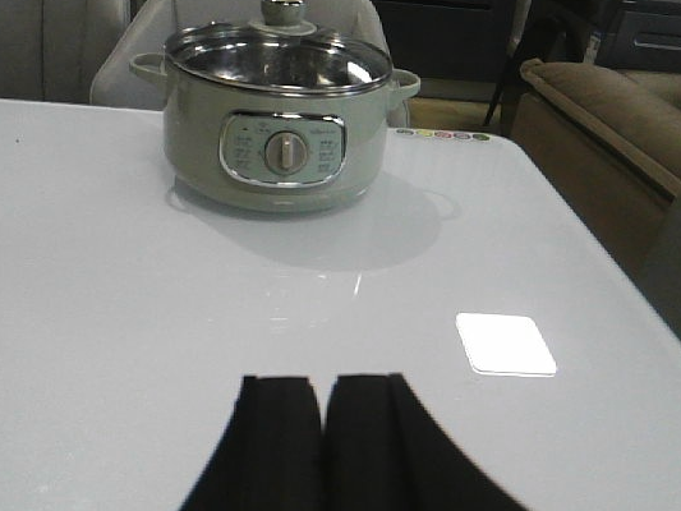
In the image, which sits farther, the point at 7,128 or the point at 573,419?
the point at 7,128

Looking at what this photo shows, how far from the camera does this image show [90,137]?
785mm

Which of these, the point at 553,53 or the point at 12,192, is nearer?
the point at 12,192

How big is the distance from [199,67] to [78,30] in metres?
0.951

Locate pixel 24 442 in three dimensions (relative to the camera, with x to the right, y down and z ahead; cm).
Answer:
(-19.5, 11.6, 38.6)

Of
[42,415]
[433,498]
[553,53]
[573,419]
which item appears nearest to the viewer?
[433,498]

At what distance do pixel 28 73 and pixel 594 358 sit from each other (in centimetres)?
141.5

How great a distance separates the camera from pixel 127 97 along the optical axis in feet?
3.060

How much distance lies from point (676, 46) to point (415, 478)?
2026mm

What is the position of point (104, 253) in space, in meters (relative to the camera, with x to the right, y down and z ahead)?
(-0.217, -0.002, 0.572)

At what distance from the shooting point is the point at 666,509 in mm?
407

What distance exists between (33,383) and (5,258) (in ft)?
0.558

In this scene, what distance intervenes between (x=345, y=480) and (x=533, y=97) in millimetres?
1758

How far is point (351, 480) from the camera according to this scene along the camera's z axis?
0.091 metres

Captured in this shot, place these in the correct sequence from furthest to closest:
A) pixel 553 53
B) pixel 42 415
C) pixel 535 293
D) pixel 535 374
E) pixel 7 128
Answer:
pixel 553 53 > pixel 7 128 > pixel 535 293 > pixel 535 374 > pixel 42 415

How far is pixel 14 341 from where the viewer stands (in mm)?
460

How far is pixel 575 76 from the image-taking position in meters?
1.563

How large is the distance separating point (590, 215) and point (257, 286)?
106.2cm

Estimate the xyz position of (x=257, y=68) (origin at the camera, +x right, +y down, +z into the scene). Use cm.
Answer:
(-8.2, -18.5, 62.1)

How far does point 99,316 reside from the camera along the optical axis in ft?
1.620

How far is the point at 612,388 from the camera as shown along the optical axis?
0.499 meters

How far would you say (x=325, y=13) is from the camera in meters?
1.016

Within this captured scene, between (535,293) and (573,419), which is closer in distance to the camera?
(573,419)
